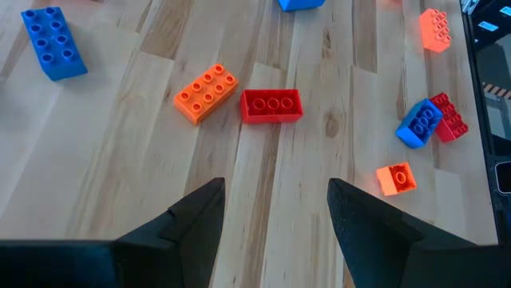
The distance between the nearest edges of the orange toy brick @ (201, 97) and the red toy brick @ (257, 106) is 0.4 inches.
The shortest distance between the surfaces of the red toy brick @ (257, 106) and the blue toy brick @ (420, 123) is 5.4 inches.
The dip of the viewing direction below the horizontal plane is 68 deg.
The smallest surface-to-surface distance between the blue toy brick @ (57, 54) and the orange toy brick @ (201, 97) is 3.4 inches.
